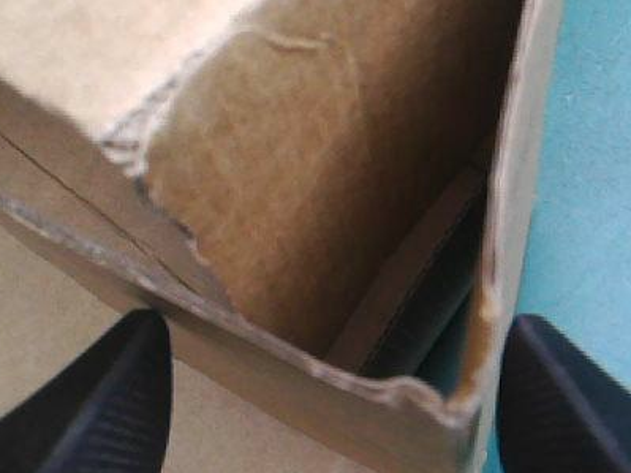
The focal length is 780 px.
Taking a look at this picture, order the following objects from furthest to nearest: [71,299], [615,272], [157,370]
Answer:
[71,299] → [615,272] → [157,370]

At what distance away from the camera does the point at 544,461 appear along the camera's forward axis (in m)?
0.103

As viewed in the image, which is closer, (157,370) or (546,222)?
(157,370)

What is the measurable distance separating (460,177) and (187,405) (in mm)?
128

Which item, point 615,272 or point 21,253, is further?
point 21,253

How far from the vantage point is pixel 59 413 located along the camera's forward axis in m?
0.090

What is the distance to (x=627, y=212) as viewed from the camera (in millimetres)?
270

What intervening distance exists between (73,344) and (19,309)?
29mm

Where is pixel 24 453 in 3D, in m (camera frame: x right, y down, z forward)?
(-0.029, 0.022, 0.082)

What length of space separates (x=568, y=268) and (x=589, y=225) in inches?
0.67

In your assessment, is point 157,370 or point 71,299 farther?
point 71,299

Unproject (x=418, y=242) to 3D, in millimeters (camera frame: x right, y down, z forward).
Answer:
(37, 2, 279)

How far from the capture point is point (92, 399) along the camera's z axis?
93mm

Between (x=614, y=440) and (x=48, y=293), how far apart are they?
26.6 centimetres

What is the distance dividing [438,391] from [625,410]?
0.587 feet

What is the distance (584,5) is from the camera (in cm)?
29.4

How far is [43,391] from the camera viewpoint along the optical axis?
0.313ft

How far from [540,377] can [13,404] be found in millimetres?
252

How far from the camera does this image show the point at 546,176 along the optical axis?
279mm

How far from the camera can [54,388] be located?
95 mm

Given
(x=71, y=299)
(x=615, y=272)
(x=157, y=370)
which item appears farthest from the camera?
(x=71, y=299)

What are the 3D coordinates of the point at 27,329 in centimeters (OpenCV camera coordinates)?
(-11.2, 3.6, 31.2)

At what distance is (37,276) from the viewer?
0.317 meters
